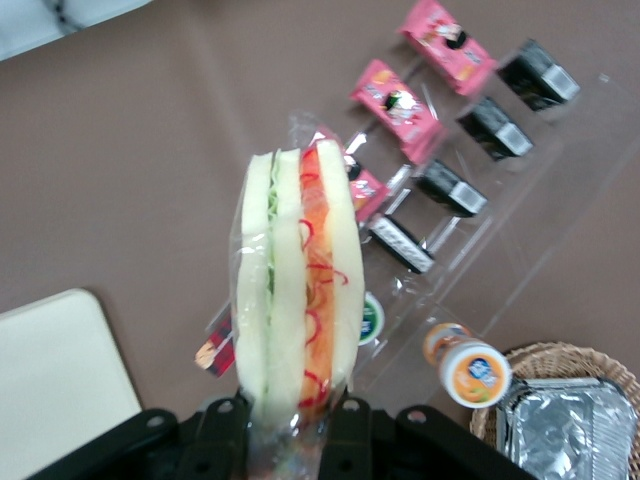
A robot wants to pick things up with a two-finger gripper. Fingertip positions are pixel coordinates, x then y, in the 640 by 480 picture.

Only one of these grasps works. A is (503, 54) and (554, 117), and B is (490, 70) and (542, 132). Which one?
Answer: A

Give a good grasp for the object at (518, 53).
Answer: [[508, 105], [557, 58]]

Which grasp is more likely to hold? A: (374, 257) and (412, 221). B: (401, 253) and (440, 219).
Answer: A

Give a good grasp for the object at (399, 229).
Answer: [[381, 260], [411, 223]]

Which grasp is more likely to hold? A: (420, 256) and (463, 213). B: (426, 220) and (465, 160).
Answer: B

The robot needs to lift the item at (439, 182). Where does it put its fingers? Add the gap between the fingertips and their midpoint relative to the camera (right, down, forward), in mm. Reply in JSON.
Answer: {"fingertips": [[429, 209], [459, 171]], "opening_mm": 54, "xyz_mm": [133, -56, 430]}

